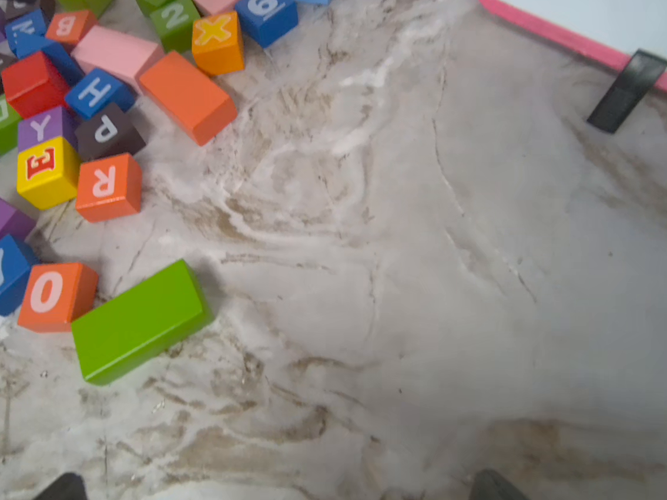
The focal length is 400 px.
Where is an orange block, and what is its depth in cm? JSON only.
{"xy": [195, 102], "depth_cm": 22.7}
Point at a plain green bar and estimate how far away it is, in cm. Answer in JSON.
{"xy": [144, 320], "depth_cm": 17.9}
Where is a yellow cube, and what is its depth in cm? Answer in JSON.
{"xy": [47, 163], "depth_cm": 22.4}
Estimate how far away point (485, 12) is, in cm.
23.3
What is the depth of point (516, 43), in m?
0.220
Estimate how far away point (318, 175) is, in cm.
21.0
